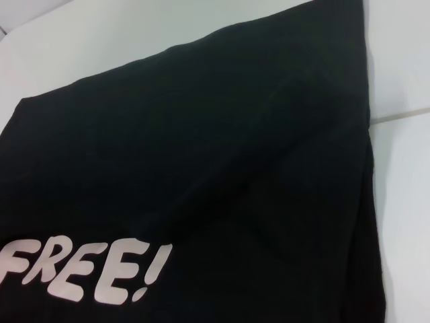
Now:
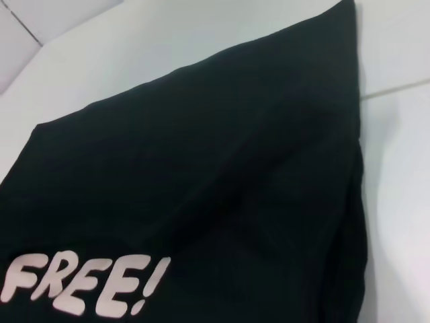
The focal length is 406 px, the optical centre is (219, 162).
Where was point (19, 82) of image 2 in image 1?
out of view
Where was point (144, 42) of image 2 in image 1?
[121, 37]
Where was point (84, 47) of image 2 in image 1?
[52, 39]
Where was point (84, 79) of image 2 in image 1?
[53, 76]
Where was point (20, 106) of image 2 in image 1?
out of view
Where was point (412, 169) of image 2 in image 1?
out of view
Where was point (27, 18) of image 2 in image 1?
out of view
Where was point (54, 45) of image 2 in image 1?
[19, 34]
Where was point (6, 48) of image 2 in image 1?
out of view
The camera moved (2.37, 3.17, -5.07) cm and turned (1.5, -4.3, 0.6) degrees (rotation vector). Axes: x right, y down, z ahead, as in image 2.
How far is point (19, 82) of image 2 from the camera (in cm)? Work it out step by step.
Same point in image 1: out of view, so can't triangulate
Estimated depth: about 99.0 cm
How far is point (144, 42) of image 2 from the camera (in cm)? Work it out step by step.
Same point in image 1: (121, 37)
Lens distortion: small
With the camera's turn undone = (121, 37) rotated by (-1.5, 4.3, -0.6) degrees = (152, 51)
Disparity in y = 51 - 42 = 9 px, too small to triangulate
Estimated depth: about 73.1 cm
